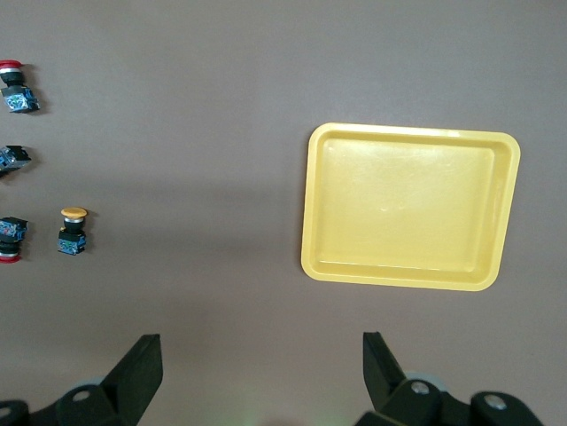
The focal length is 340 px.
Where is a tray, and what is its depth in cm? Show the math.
Location: (408, 203)
Edge pixels: (305, 199), (509, 213)
Size in the image = sqrt((509 - 305)**2 + (213 - 199)**2) = 204 px
Real size ~ 33.6 cm
Depth = focal length * real size / size in the image = 340 * 33.6 / 204 = 56.0 cm
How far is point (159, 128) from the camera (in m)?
0.580
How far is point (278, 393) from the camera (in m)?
0.666
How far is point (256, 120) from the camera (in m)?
0.569
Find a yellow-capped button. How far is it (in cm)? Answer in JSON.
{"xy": [69, 212], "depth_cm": 58.5}
